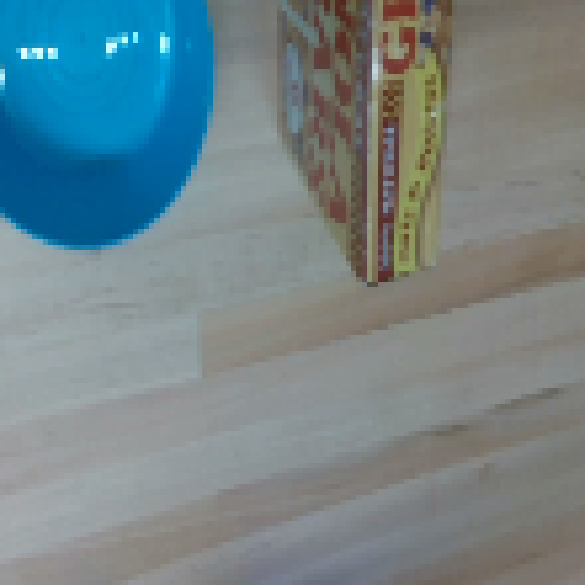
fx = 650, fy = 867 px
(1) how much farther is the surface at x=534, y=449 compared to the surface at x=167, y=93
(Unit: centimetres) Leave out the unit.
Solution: 18.3
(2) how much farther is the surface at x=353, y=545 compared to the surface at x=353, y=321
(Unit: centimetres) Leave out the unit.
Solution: 7.2
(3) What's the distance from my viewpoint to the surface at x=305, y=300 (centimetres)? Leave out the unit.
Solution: 39.9
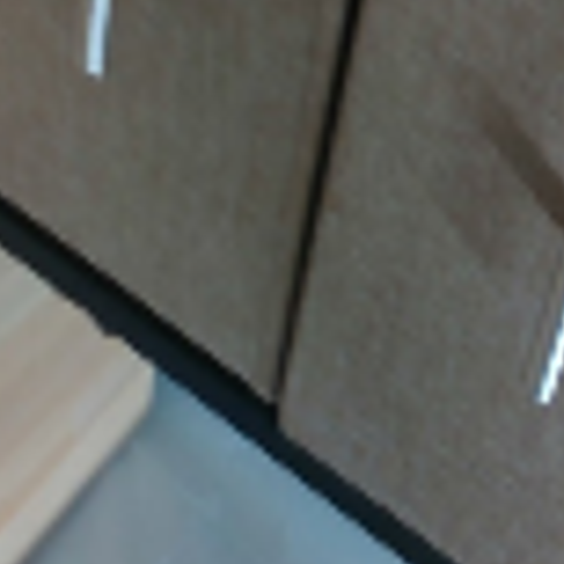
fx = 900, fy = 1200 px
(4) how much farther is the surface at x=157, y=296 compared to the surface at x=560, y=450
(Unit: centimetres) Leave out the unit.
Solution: 8.1
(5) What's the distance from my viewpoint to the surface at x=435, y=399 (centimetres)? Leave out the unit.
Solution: 37.5
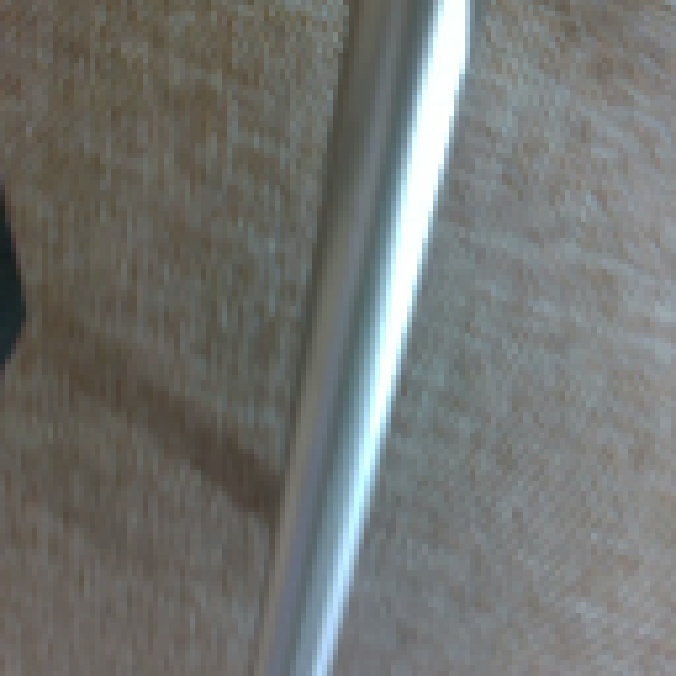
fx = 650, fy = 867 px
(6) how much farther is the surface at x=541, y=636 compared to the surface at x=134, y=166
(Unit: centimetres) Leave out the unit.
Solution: 3.4
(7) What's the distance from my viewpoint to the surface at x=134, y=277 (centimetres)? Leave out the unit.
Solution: 10.8
